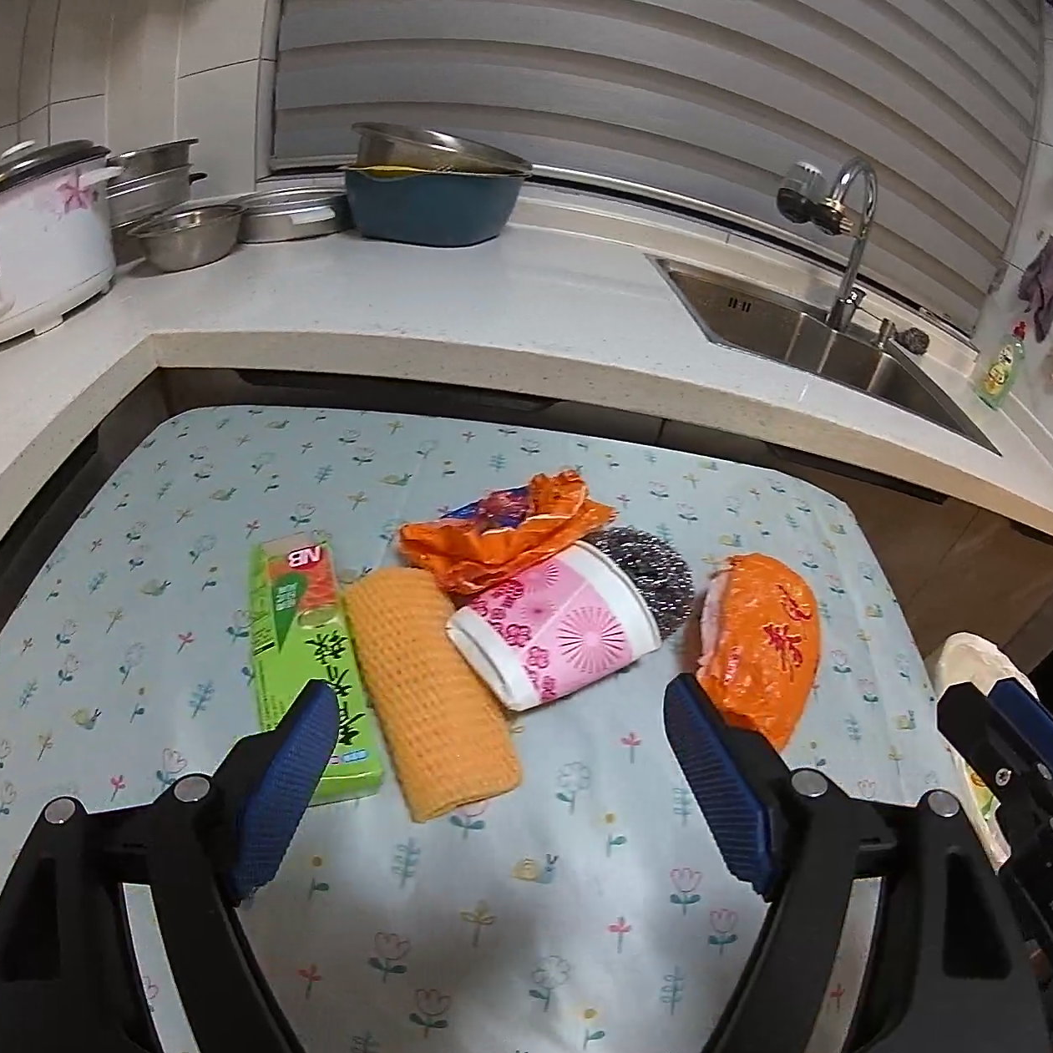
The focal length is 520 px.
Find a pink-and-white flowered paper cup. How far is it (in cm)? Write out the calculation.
Pixel: (564, 631)
Edge pixels: (476, 670), (635, 587)
Apparent span = sqrt((635 - 476)^2 + (670 - 587)^2) = 179 px
Actual span ≈ 9.3 cm
Distance = focal length * actual span / apparent span = 520 * 9.3 / 179 = 27.0 cm
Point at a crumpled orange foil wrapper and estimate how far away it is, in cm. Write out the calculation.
Pixel: (505, 539)
Edge pixels: (423, 569), (587, 487)
Apparent span = sqrt((587 - 423)^2 + (569 - 487)^2) = 183 px
Actual span ≈ 10.6 cm
Distance = focal length * actual span / apparent span = 520 * 10.6 / 183 = 30.1 cm
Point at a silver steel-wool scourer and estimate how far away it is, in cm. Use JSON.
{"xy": [651, 577], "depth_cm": 27.4}
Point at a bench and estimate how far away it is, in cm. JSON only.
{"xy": [413, 936], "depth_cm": 16.7}
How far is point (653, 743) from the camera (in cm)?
24.4
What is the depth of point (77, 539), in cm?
29.8
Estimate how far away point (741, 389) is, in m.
0.409
